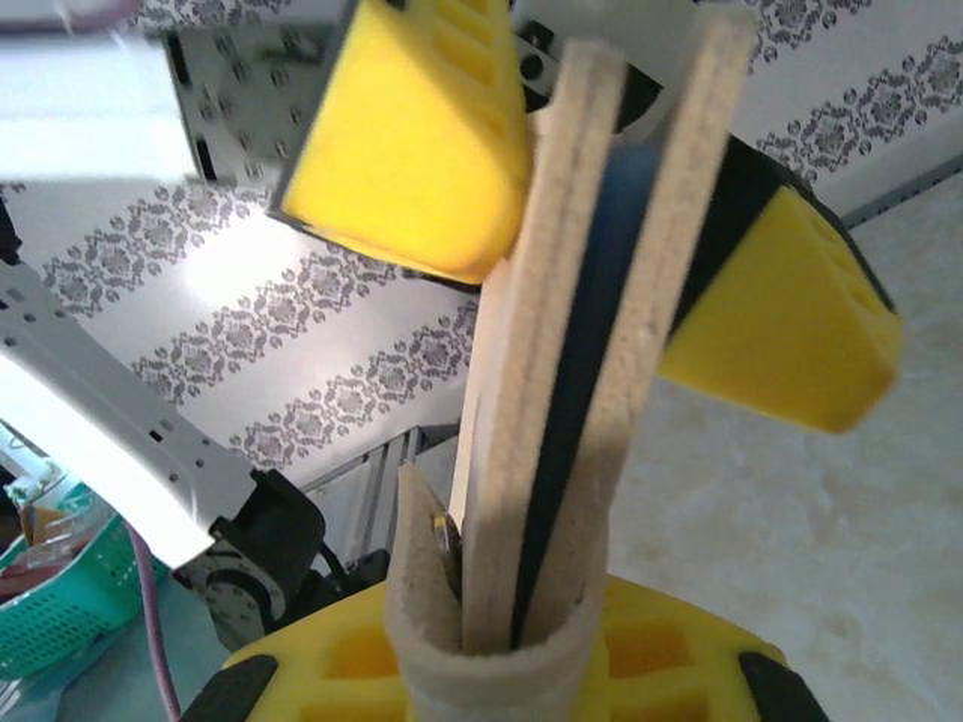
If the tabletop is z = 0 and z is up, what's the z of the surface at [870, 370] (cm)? 20.3 cm
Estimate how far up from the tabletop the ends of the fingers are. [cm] 21.6 cm
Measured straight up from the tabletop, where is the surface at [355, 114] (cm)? 28.4 cm
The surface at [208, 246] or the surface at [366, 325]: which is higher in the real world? the surface at [208, 246]
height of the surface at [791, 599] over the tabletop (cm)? 0.0 cm
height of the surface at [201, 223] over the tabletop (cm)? 31.4 cm
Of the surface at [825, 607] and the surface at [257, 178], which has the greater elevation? the surface at [257, 178]
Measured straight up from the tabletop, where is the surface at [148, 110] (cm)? 33.6 cm
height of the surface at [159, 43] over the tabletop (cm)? 35.0 cm
